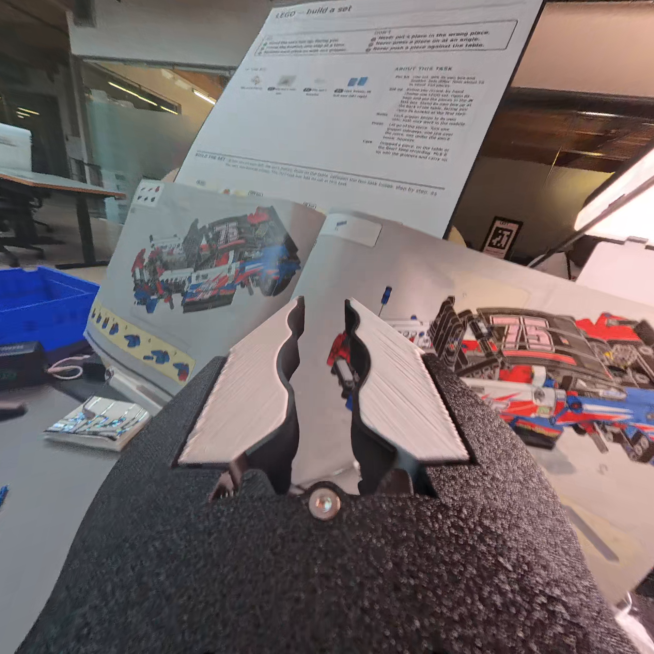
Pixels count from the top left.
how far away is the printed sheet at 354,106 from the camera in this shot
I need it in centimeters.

24.6

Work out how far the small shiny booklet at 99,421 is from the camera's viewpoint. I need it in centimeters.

39.4

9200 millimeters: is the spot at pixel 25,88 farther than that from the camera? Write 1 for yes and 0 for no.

0

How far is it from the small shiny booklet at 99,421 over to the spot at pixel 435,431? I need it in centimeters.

49.3

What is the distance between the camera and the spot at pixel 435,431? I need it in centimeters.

6.9

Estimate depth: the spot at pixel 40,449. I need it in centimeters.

35.2

